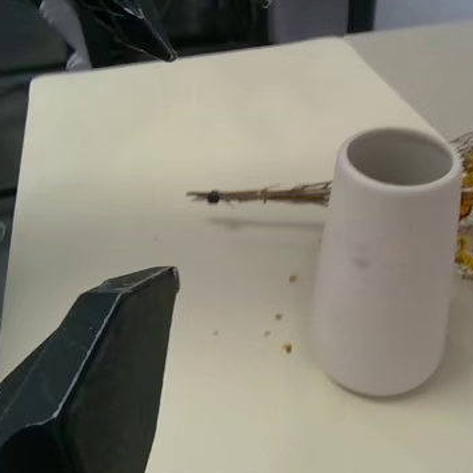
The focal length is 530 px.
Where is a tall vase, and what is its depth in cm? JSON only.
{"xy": [383, 287], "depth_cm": 25.9}
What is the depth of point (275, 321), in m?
0.351
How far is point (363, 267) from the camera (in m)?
0.257
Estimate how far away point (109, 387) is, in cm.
6.7
